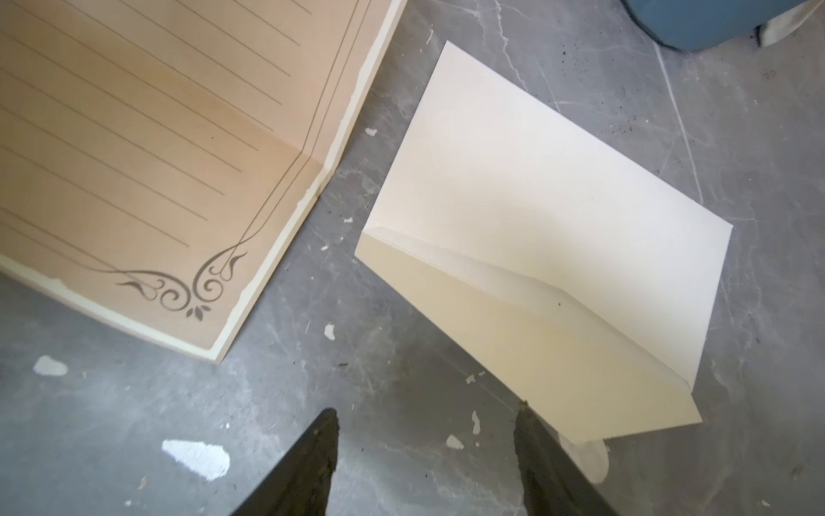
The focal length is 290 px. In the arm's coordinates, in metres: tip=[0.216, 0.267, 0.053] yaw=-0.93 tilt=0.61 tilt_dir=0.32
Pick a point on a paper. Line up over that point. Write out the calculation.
Paper: pixel (551, 253)
Where the gripper would land: (401, 382)
Gap right in the picture ≈ 0.086 m
Gap up in the picture ≈ 0.063 m
Picture right, in the arm's axes = (cos(yaw), sin(yaw)) = (cos(-0.93), sin(-0.93)) = (0.598, -0.802)
Picture up, in the arm's axes = (-sin(yaw), cos(yaw)) = (0.802, 0.598)
Move = gap right × picture right + gap up × picture up = 0.086 × (0.598, -0.802) + 0.063 × (0.802, 0.598) = (0.102, -0.031) m
Target = tip + move = (0.216, 0.267) + (0.102, -0.031) = (0.318, 0.236) m
Distance to move = √(0.102² + (-0.031)²) = 0.107 m
Already lined up (within 0.02 m)? 0.107 ≥ 0.02, so no
